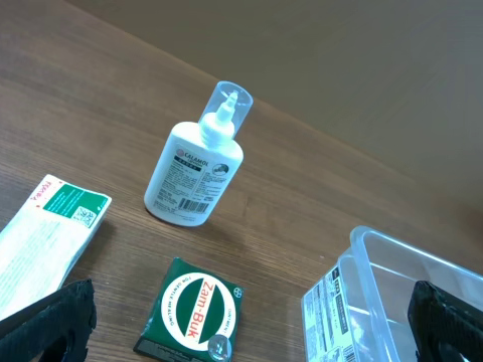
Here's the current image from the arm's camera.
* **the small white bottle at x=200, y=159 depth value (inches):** 10.2
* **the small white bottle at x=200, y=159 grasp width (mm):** 60
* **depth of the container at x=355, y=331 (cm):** 21.7
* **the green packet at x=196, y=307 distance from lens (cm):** 23.1
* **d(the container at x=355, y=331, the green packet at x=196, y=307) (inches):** 4.3
